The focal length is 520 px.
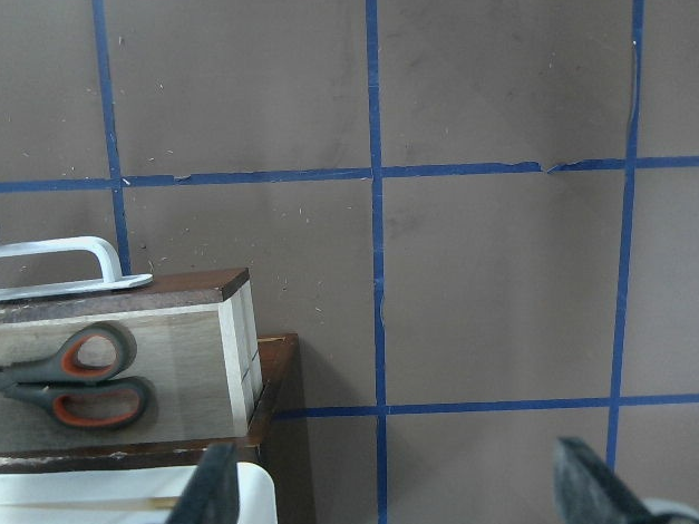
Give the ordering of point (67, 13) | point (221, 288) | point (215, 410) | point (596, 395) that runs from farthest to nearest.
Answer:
point (596, 395) > point (67, 13) > point (215, 410) > point (221, 288)

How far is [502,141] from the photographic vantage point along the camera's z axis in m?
0.480

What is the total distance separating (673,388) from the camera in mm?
522

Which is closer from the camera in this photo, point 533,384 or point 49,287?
point 49,287

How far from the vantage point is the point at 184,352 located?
1.211 ft

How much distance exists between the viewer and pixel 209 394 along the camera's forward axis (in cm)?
37.8

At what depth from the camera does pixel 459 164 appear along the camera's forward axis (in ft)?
1.587

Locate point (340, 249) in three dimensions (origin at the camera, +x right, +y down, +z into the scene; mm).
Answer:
(-9, -12, 498)

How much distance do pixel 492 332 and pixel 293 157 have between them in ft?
0.845

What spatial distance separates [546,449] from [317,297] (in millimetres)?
287

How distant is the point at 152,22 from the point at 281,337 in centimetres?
31.1

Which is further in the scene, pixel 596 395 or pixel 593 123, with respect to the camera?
pixel 596 395

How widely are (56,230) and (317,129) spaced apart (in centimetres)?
26.8

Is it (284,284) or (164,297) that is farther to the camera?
(284,284)

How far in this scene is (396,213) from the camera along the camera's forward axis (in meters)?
0.492

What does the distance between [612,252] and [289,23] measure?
37.0cm

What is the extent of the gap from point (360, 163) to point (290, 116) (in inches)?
3.04

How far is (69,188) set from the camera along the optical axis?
19.28 inches

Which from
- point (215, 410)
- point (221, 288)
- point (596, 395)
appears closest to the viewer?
point (221, 288)

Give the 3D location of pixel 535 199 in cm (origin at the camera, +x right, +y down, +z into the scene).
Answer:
(17.6, -6.0, 48.9)

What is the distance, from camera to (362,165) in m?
0.485

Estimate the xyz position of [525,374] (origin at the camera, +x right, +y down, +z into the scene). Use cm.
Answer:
(17.8, 11.3, 52.0)

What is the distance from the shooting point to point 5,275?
50.5cm
